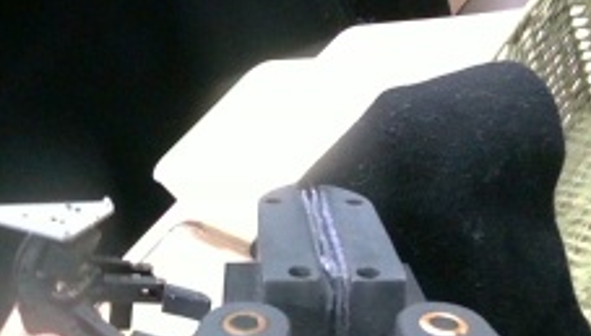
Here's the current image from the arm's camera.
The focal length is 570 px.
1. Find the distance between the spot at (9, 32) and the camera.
124.2 cm
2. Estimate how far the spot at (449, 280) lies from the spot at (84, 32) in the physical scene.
138.1 cm
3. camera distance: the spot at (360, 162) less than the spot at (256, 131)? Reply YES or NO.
YES
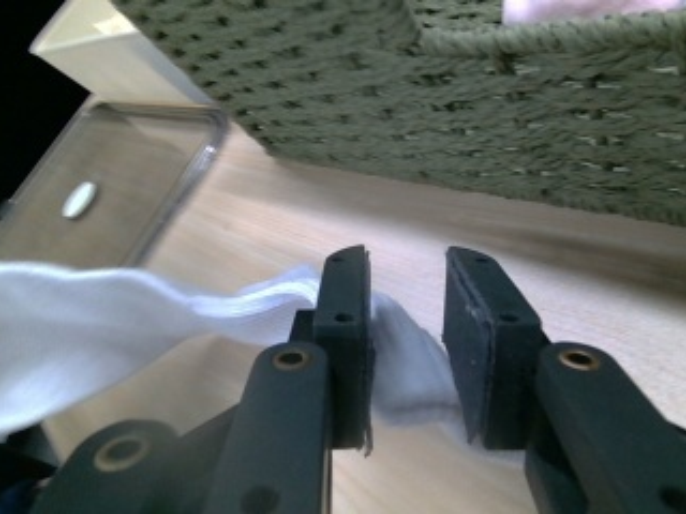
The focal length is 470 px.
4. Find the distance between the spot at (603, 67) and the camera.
9.9 cm
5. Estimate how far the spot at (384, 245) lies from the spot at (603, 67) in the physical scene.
11.0 cm
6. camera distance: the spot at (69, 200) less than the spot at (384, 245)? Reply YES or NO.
NO
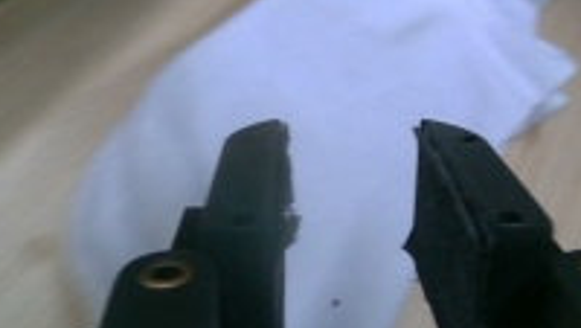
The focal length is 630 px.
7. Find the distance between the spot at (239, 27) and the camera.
17.5 cm
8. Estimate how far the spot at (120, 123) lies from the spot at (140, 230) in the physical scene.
2.7 cm
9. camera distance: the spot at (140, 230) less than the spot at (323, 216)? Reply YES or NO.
YES
